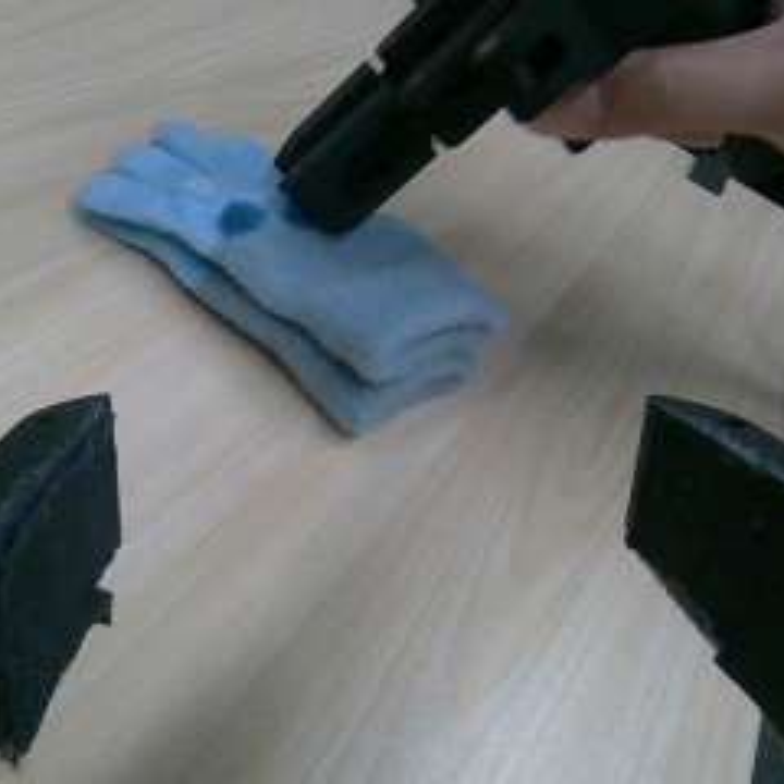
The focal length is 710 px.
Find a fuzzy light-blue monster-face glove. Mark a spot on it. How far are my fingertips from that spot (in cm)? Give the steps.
Where the fingertips would meet: pixel (374, 439), depth: about 11.4 cm
Fuzzy light-blue monster-face glove: pixel (357, 305), depth: about 19.1 cm
Ahead = object depth - fingertip depth = 19.1 - 11.4 = 7.7 cm
Right of the fingertips: about 0.2 cm
Down from the fingertips: about -3.1 cm
Total distance = sqrt(ahead^2 + right^2 + down^2) = sqrt(7.7^2 + 0.2^2 + (-3.1)^2) = 8.3 cm
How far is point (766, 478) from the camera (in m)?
0.074
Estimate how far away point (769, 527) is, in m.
0.073
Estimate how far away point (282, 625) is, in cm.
15.9
